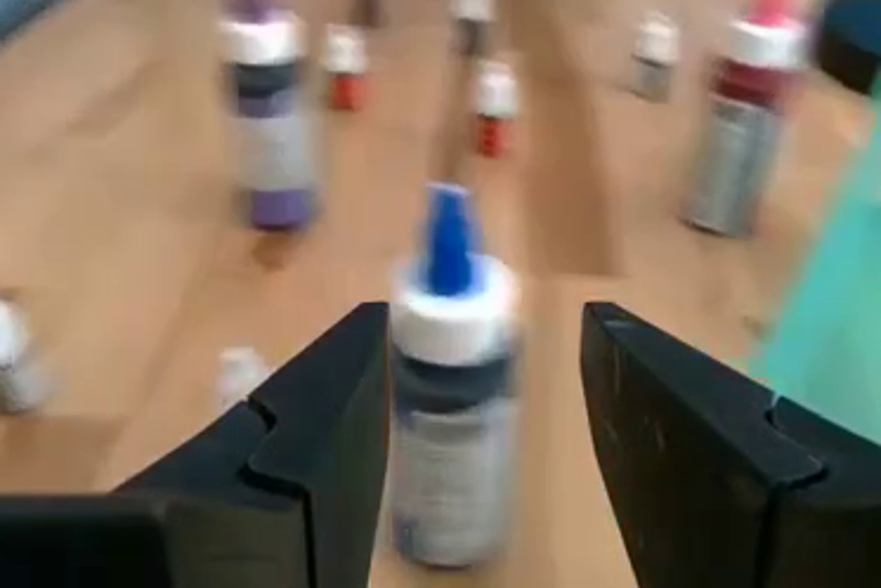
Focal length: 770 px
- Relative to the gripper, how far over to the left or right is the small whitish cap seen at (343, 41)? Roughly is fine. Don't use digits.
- left: six centimetres
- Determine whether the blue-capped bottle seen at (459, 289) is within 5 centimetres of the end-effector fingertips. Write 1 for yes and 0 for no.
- 0
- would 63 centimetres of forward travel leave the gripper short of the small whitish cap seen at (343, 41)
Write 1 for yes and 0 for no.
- 0
